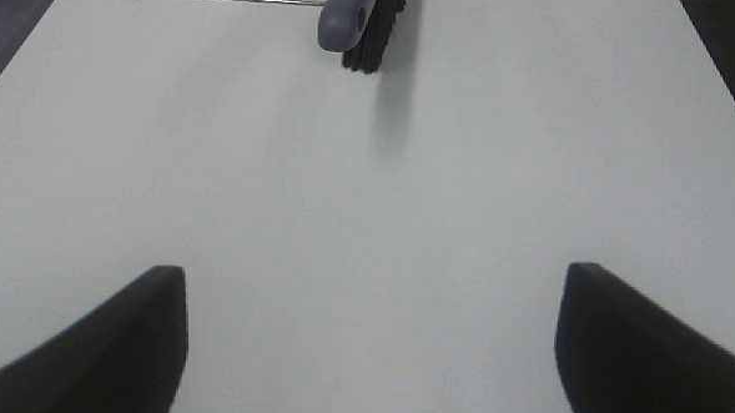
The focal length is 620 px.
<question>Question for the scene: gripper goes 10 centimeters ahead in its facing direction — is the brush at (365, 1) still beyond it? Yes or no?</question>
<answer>Yes.</answer>
